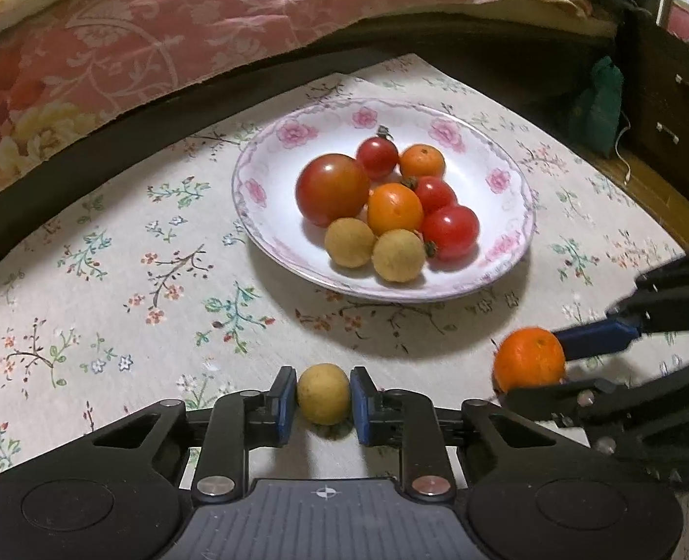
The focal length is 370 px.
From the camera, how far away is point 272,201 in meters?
0.198

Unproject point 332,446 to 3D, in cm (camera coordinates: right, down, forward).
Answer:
(-0.4, 6.7, 13.6)

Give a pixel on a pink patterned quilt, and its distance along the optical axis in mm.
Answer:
(81,60), 166 mm

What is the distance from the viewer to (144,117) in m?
0.222

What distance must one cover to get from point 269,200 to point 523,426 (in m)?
0.168

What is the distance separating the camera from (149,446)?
65 mm

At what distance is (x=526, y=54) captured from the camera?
0.538 meters

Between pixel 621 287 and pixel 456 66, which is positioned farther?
pixel 456 66

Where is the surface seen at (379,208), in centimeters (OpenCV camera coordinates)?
(1.8, -3.6, 17.8)

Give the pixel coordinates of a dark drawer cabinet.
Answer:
(669, 109)

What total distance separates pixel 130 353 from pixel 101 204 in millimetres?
134

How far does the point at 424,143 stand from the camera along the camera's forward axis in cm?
24.6

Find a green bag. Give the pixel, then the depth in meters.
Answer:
[596, 104], 0.732 meters

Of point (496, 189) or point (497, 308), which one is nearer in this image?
point (497, 308)

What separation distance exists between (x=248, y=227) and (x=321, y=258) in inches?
1.66

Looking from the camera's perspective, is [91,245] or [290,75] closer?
[91,245]

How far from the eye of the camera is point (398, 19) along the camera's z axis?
327 mm

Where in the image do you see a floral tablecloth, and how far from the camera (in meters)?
(81, 305), 0.171 meters

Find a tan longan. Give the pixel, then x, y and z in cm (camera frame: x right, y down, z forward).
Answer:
[323,393], at (-0.7, 4.2, 13.0)

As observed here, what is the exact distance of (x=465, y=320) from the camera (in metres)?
0.173

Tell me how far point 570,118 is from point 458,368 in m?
1.010

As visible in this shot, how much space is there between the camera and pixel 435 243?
18.3 cm
